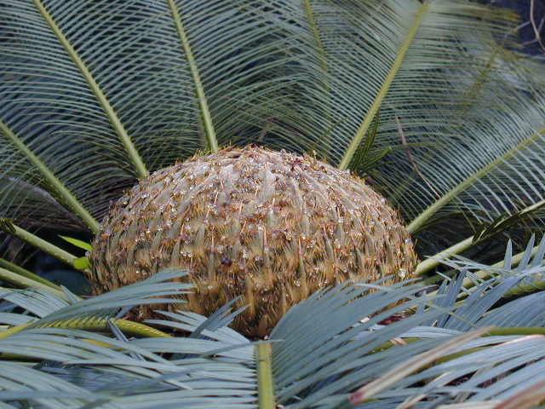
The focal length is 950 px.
Based on this photo, what's the distance between the fuzzy brown cone at pixel (252,233) and the surface at (136,314)?
[A] 0.33 m [B] 0.08 m [C] 0.04 m [D] 0.16 m
D
I'd like to know the distance between the surface at (197,75) and the surface at (393,26).
[A] 0.71 m [B] 1.56 m [C] 3.44 m [D] 0.32 m
D
Depth to the surface at (362,111), please.
[A] 1.51 m [B] 2.69 m
A
Check whether the surface at (393,26) lies at a greater depth than the fuzzy brown cone at pixel (252,233).
[A] No [B] Yes
B
depth of the surface at (136,314)
[A] 1.06 m [B] 0.50 m [C] 0.24 m
A
So how far away from us is the surface at (197,75) in this picture?
[A] 1.48 m [B] 0.43 m [C] 0.79 m [D] 0.23 m
A
